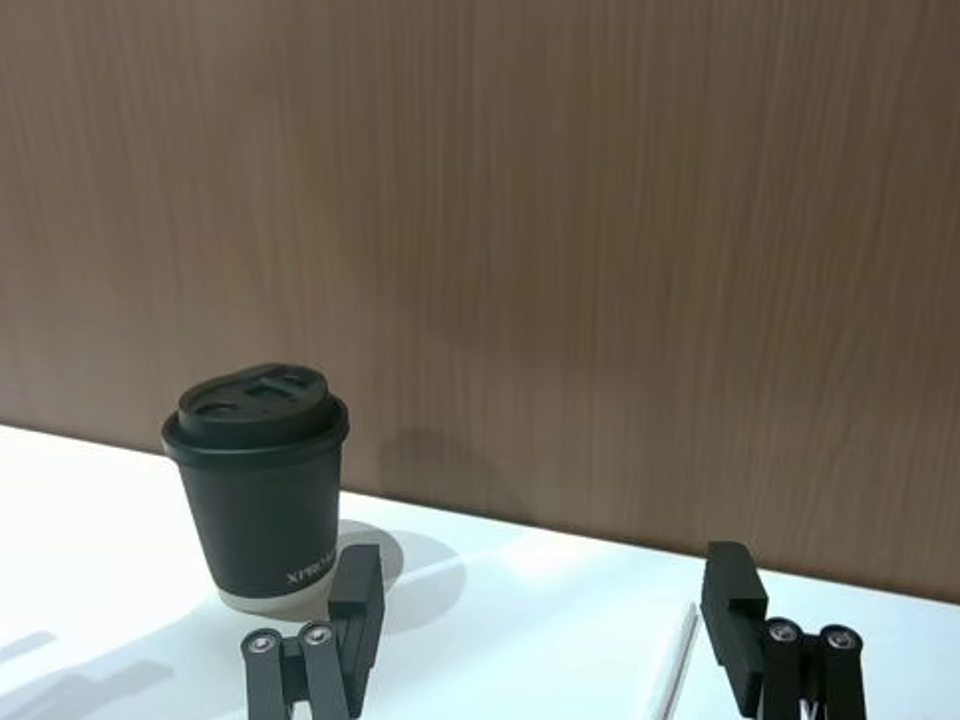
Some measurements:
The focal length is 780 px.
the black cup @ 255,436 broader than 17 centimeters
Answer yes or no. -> No.
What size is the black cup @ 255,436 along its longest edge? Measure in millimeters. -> 114 millimeters or so.
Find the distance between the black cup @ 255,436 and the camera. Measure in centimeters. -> Looks like 35.0 centimeters.
